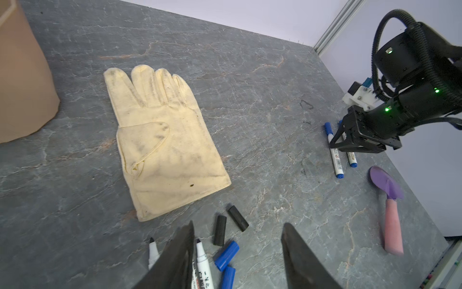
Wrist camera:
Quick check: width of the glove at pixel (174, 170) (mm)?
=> 137mm
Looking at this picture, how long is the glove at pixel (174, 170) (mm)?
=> 235mm
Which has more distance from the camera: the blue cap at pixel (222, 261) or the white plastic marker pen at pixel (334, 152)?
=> The white plastic marker pen
